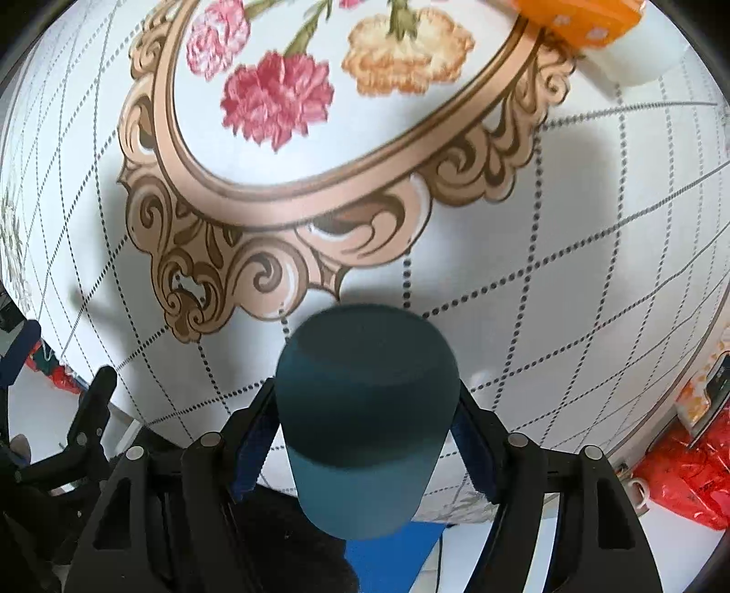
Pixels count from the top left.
Estimate, in the real 3D scene, the distance from pixel (240, 439) to pixel (150, 482).
[A] 2.3 cm [B] 3.6 cm
[B]

Estimate depth: pixel (240, 439).
[A] 7.6 cm [B] 22.3 cm [C] 15.6 cm [D] 10.9 cm
[A]

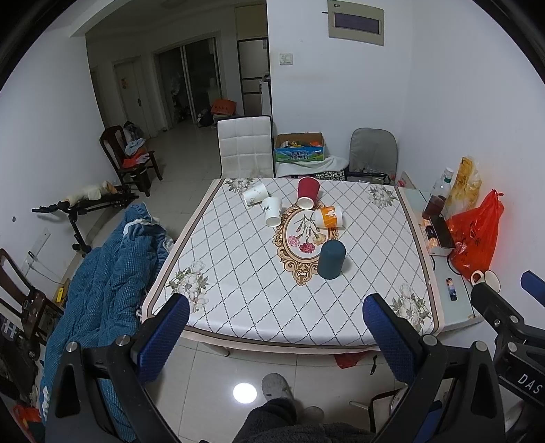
Estimate, in the real 3D scene, the distance from pixel (402, 90) to pixel (119, 182).
[A] 309.6 cm [B] 1164.1 cm [C] 748.7 cm [D] 481.5 cm
[A]

Estimate depth: pixel (293, 166).
[A] 276.6 cm [B] 149.1 cm [C] 80.4 cm
[B]

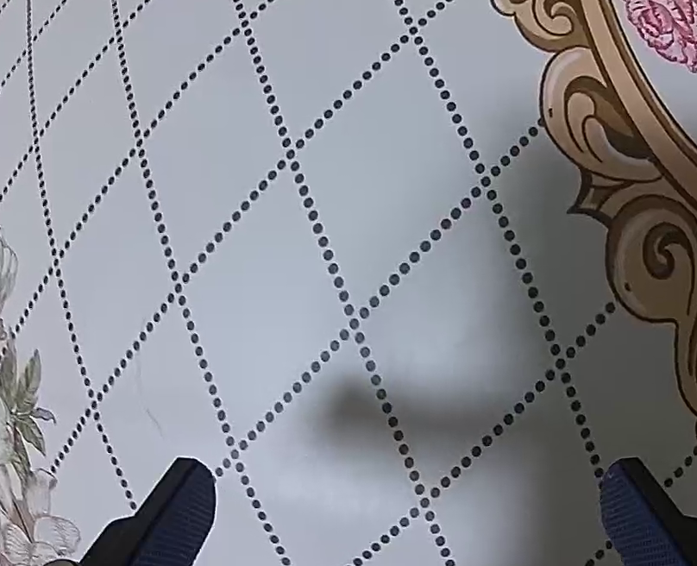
Estimate, in the real 3D scene, the distance from pixel (662, 88) to pixel (248, 510).
[A] 87.4 cm [B] 43.5 cm [C] 10.8 cm [D] 21.7 cm
[D]

Estimate depth: pixel (536, 116).
[A] 30.0 cm [B] 5.2 cm [C] 9.3 cm [D] 16.7 cm
[D]

